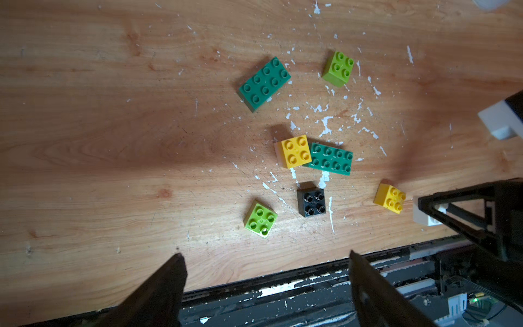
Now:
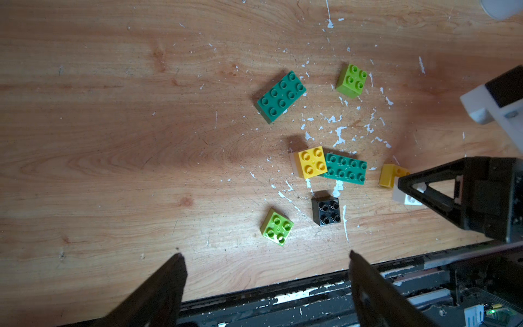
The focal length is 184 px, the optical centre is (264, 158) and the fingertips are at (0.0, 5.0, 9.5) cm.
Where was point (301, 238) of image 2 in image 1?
[286, 230]
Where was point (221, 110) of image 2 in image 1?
[202, 97]
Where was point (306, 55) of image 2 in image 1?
[291, 42]
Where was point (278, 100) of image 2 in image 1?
[261, 87]
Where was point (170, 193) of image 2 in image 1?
[147, 184]
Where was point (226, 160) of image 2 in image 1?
[207, 150]
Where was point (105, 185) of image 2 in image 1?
[76, 176]
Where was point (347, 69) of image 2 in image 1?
[333, 56]
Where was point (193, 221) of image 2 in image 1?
[172, 213]
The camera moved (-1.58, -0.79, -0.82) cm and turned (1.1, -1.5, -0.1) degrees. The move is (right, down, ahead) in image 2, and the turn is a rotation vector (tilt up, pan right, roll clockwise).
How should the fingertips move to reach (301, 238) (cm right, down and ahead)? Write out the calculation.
In image 1: (286, 230)
Lens distortion: small
With the camera's turn undone = (286, 230) rotated by (-1.1, 1.5, 0.1) degrees = (291, 234)
Parallax in x = 291 - 301 = -10 px
Pixels from centre = 291 - 264 = 27 px
Depth = (focal length * move right - pixels from centre * move ahead) / parallax = (184 * (-1.58) - 27 * (-0.82)) / (-10) = (-290.72 - (-22.14)) / (-10) = -268.58 / (-10) = 26.9 cm
Right of the camera ≈ 5.4 cm
Down from the camera ≈ 10.8 cm
Offset = (right, down, depth) - fingertips = (5.4, 10.8, 26.9) - (0.0, 5.0, 9.5) = (5.4, 5.8, 17.4) cm
Between the fingers? no
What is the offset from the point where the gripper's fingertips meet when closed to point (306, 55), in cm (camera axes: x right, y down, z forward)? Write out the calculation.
In image 1: (291, 42)
Lens distortion: small
With the camera's turn undone = (291, 42) rotated by (-1.1, 1.5, 0.1) degrees = (296, 46)
Parallax in x = 296 - 306 = -10 px
Pixels from centre = 296 - 264 = 32 px
Depth = (focal length * move right - pixels from centre * move ahead) / parallax = (184 * (-1.58) - 32 * (-0.82)) / (-10) = (-290.72 - (-26.24)) / (-10) = -264.48 / (-10) = 26.4 cm
Right of the camera ≈ 6.0 cm
Down from the camera ≈ -13.8 cm
Offset = (right, down, depth) - fingertips = (6.0, -13.8, 26.4) - (0.0, 5.0, 9.5) = (6.0, -18.8, 16.9) cm
Between the fingers? no
